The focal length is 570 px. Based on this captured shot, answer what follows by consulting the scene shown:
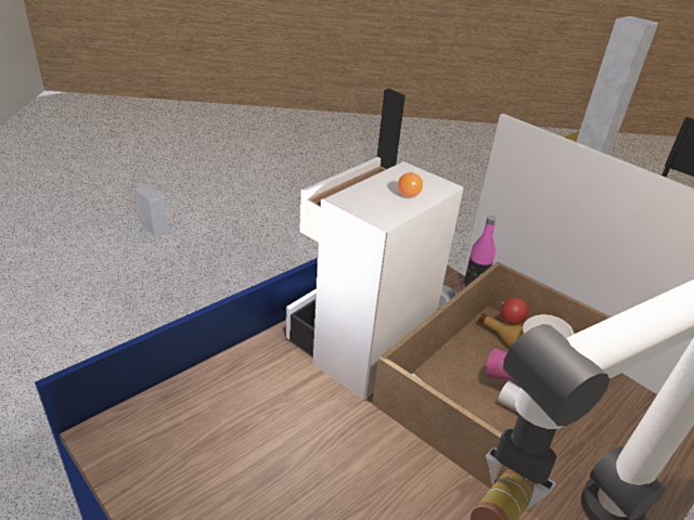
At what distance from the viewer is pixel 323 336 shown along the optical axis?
1.51 meters

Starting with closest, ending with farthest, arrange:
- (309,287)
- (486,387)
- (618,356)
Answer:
(618,356) < (486,387) < (309,287)

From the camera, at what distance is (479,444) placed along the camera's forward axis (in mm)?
1280

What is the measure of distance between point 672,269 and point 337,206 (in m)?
1.16

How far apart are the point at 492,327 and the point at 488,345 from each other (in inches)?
2.14

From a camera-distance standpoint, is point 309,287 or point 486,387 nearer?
point 486,387

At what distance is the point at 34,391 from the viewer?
7.454ft

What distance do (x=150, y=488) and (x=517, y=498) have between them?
803 millimetres

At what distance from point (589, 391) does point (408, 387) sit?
2.019 feet

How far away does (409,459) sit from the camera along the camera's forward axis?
1366 millimetres

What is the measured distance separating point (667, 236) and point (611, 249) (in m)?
0.19

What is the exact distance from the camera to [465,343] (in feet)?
5.60

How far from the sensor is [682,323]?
2.790 ft

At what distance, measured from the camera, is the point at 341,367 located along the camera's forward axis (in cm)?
151.7

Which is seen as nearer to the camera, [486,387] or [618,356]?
[618,356]

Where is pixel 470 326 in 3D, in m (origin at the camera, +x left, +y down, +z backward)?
(-0.386, 0.209, -1.774)

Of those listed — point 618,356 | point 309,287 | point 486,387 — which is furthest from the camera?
point 309,287

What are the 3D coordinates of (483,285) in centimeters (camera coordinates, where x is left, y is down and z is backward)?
(-41.8, 7.8, -173.6)

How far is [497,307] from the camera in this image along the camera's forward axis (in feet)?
6.04

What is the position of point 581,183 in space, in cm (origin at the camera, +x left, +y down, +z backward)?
(-79.1, -25.7, -189.9)

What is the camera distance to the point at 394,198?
1330mm

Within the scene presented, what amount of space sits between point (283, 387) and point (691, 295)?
1001mm
